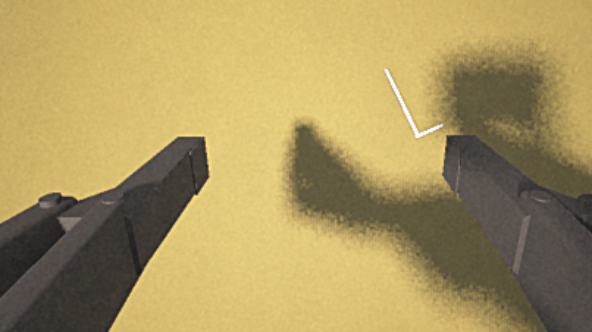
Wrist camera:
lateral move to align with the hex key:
right: 2.2 in
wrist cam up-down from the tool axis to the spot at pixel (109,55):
up: 0.6 in
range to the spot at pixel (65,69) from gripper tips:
10.4 in
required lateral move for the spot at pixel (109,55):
left
